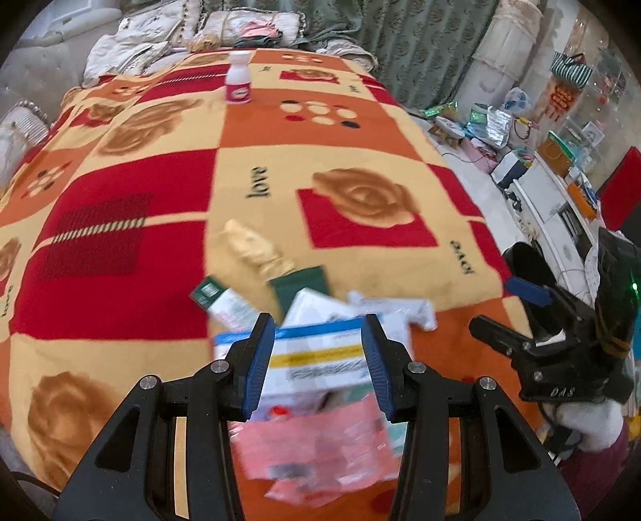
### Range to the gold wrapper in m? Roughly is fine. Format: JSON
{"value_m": 0.22}

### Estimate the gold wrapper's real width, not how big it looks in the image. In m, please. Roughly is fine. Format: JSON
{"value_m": 0.03}

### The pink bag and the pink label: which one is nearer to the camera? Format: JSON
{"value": "pink bag"}

